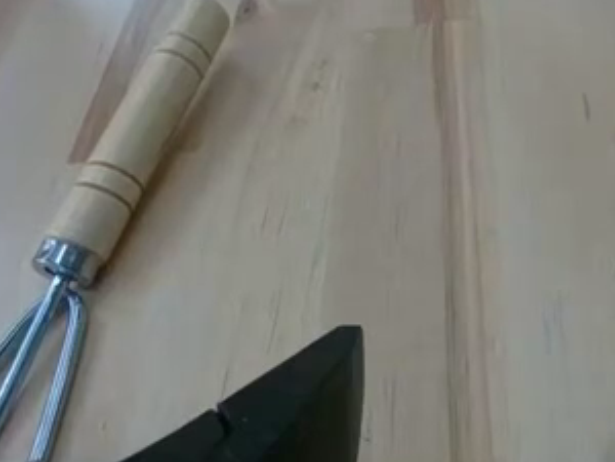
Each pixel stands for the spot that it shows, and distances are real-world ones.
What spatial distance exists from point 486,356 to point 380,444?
31 mm

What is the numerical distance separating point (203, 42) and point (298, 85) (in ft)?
0.10

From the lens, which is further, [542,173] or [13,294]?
[13,294]

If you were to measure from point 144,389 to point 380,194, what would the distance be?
0.08 meters

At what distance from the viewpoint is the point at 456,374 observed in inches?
5.76

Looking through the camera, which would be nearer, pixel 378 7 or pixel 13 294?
pixel 13 294

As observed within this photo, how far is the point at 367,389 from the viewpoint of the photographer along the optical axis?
0.496 feet

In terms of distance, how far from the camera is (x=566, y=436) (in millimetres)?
131

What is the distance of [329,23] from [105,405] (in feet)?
0.46

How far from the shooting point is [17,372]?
0.18m

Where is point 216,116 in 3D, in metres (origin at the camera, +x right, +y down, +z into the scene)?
(-0.027, -0.036, 0.220)

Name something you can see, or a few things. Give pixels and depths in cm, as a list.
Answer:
- wooden-handled metal rake (74, 274): 18.7 cm

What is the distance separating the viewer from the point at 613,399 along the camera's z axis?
0.432 ft

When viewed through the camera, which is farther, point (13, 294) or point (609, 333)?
point (13, 294)

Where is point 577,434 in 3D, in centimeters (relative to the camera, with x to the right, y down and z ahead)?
(5.6, 4.3, 13.0)

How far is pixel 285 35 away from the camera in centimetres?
23.5

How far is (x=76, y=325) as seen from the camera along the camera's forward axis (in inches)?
7.23

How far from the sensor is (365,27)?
8.89 inches
